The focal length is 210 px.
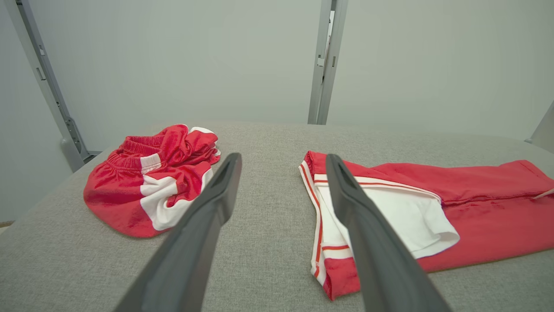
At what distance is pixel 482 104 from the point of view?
2.647ft

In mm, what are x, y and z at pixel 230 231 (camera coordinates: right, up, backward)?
(-53, -96, -245)

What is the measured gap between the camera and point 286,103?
2.673 feet

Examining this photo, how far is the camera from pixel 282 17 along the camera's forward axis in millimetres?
675

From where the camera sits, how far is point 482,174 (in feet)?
1.06

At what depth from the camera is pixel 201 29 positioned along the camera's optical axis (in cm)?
69.0

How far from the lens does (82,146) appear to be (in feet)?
2.96

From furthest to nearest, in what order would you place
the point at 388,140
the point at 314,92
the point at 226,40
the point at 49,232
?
the point at 314,92 > the point at 226,40 > the point at 388,140 > the point at 49,232

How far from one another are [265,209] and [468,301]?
23.0cm

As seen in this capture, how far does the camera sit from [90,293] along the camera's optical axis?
7.38 inches

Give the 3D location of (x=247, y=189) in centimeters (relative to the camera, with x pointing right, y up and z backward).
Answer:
(-4.1, -5.7, -30.2)

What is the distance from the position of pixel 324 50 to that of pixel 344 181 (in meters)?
0.74

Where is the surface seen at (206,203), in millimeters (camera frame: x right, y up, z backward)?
(-25, -19, -75)

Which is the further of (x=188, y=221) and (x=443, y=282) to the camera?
(x=443, y=282)

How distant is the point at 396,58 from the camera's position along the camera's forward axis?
733 mm

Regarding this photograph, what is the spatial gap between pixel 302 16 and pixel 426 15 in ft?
1.34

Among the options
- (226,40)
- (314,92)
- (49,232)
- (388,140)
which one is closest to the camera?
(49,232)

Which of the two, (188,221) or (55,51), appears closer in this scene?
(188,221)

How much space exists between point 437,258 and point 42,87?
973 mm

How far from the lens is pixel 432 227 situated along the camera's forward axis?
0.23 meters

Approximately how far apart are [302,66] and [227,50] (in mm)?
265

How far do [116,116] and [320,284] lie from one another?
3.186 ft

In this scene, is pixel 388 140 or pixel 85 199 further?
pixel 388 140
